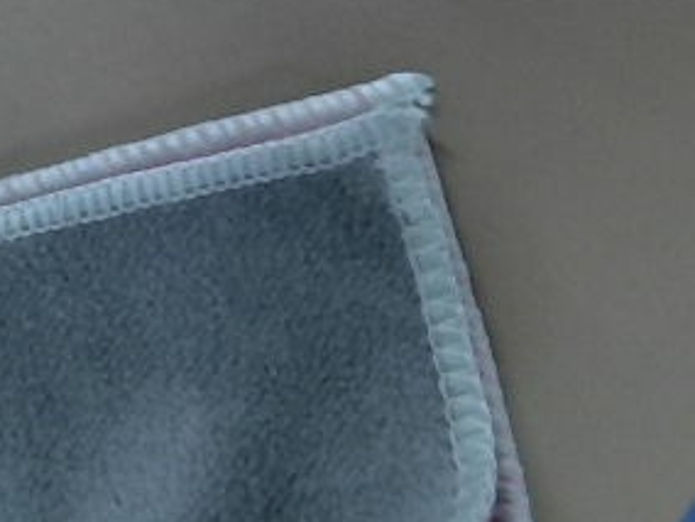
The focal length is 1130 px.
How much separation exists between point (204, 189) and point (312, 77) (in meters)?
0.03

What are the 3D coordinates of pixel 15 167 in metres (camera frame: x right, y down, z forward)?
(-0.057, -0.016, 0.190)

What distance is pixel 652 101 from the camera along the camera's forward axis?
7.57 inches

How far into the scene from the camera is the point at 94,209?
185mm

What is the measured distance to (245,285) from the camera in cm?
18.4

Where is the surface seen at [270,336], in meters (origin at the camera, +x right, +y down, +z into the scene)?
(-0.013, 0.012, 0.183)

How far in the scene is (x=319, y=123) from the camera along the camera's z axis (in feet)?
0.62

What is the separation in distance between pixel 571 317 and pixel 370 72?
0.173 feet

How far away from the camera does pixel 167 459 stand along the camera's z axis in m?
0.18

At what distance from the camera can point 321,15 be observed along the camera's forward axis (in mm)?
190

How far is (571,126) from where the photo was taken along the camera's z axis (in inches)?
7.58

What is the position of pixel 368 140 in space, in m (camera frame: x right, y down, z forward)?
(0.003, -0.020, 0.187)

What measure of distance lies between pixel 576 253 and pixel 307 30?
0.06m

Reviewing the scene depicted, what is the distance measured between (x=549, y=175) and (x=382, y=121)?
0.096 feet

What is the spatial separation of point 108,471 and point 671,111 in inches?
4.28

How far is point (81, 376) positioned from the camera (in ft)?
0.60

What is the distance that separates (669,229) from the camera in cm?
19.5

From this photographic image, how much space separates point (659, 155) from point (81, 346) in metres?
0.10
